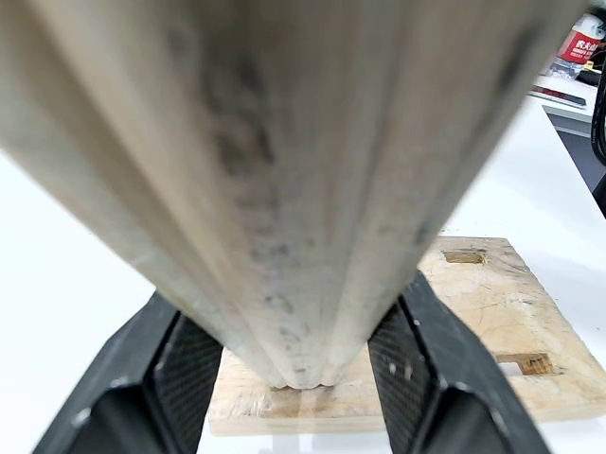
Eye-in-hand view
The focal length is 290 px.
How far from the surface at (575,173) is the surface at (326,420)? 50.9 cm
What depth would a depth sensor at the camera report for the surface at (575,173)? 40.6 cm
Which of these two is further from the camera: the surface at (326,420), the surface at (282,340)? the surface at (326,420)
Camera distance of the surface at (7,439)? 13.3 cm
